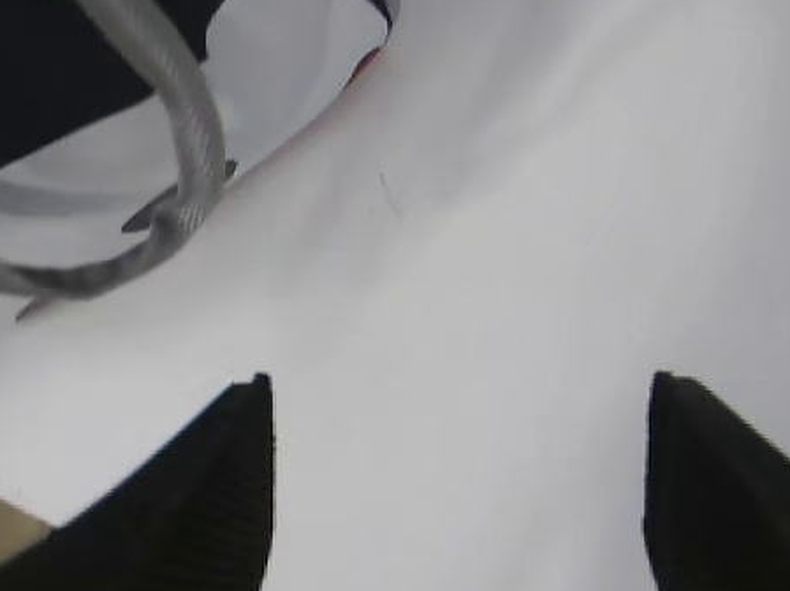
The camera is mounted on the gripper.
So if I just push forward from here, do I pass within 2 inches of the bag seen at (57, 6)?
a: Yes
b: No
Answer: b
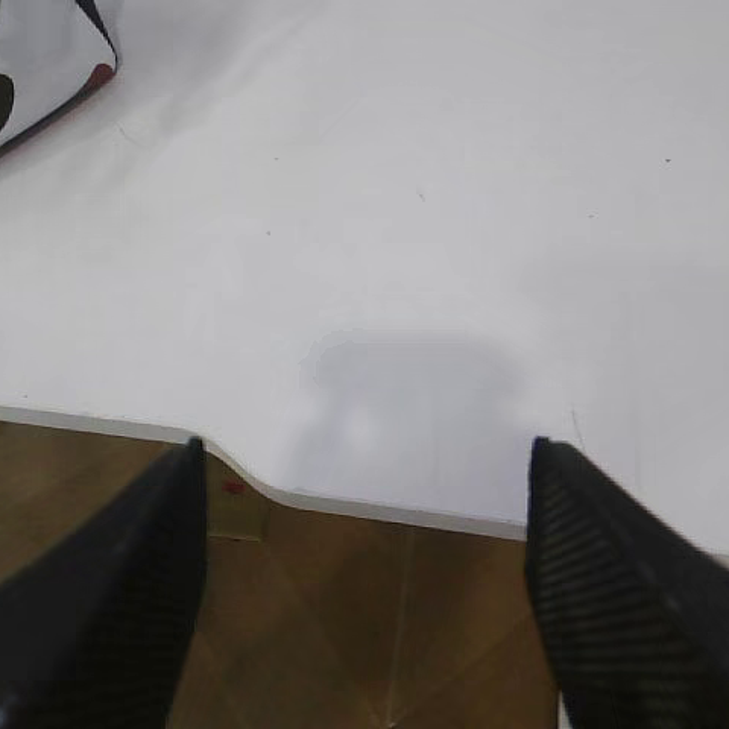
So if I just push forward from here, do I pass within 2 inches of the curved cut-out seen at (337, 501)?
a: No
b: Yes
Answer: a
